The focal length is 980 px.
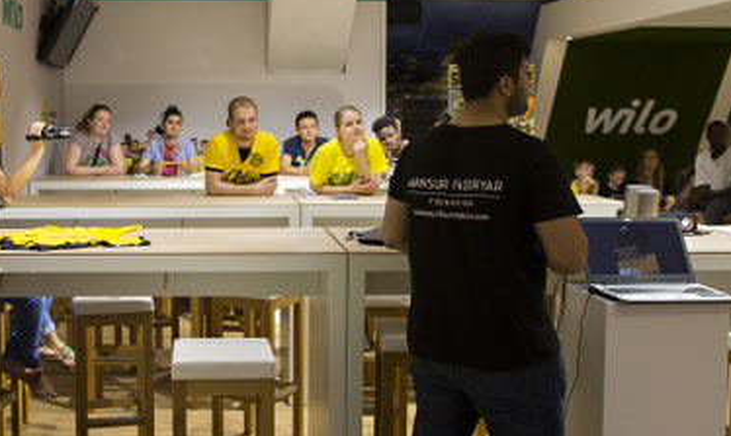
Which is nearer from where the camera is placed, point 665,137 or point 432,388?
point 432,388

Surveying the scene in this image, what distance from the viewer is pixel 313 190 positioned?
584 centimetres

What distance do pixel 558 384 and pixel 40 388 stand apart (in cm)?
315

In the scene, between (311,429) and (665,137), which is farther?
(665,137)

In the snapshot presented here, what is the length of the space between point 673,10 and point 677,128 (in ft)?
12.0

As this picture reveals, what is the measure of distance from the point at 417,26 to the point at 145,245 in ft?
26.8

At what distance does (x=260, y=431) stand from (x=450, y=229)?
858 mm

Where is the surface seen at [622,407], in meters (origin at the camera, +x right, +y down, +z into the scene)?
(0.69, 0.51, 2.75)

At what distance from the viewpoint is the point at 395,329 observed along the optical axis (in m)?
3.22

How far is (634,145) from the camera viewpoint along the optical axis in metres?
11.7

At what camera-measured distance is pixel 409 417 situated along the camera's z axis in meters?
4.66

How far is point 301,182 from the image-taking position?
7658 millimetres

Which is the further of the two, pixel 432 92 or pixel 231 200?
pixel 432 92

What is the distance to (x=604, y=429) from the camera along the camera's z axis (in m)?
2.76

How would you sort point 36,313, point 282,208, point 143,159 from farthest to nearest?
point 143,159 > point 282,208 > point 36,313

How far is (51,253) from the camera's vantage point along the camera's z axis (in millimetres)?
3067

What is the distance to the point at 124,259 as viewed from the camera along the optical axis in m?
3.07

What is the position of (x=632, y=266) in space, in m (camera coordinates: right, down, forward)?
(0.77, 0.14, 2.92)

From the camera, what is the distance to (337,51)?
10.2m

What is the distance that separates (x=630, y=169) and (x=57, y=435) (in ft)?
29.5

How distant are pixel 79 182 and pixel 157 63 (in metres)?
3.63

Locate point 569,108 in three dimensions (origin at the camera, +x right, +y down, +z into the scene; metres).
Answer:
(2.30, -1.25, 11.35)

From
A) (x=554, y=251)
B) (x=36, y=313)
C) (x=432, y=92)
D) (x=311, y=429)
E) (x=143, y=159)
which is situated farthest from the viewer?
(x=432, y=92)
